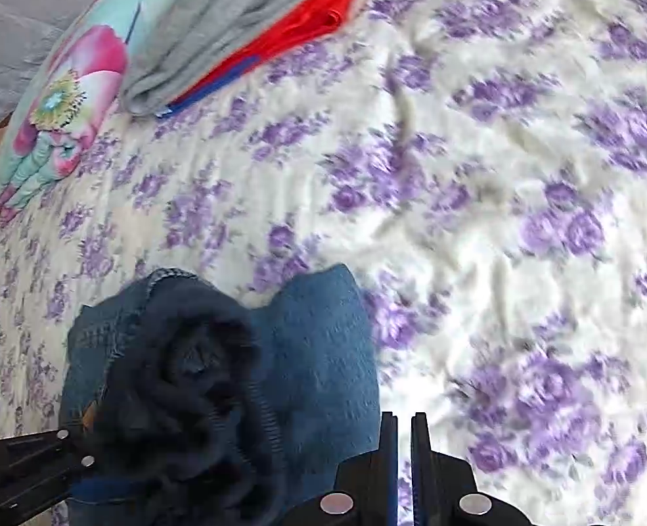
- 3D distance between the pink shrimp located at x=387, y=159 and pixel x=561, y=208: Can't see any pink shrimp.
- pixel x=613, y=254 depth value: 151 millimetres.
